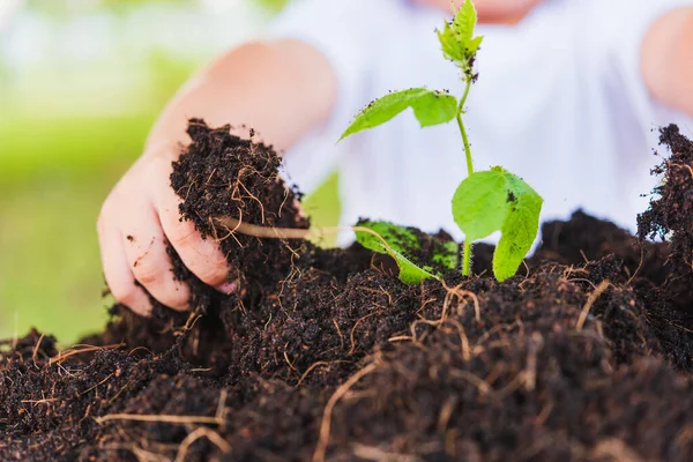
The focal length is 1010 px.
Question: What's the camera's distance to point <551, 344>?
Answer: 36.0 centimetres

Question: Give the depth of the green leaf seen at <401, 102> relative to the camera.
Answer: 42.3 centimetres

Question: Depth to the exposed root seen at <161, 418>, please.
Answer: 38.0 centimetres

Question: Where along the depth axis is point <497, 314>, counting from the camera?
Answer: 38.7 centimetres

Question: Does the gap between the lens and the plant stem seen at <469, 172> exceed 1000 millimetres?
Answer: no

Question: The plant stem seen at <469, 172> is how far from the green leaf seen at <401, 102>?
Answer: 4.2 centimetres

